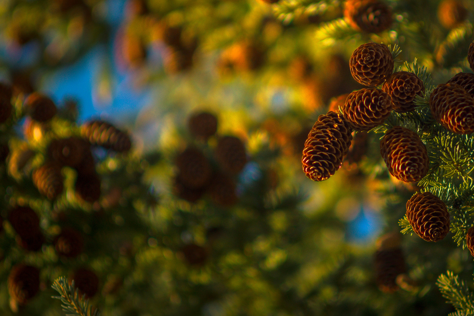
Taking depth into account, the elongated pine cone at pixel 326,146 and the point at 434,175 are 7.4 centimetres apart.
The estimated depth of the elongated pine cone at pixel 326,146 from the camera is 32.1 centimetres.
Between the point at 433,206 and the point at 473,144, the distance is 5.3 centimetres.
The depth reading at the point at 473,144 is 33.0 centimetres.
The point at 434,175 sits 33.3 centimetres from the camera.
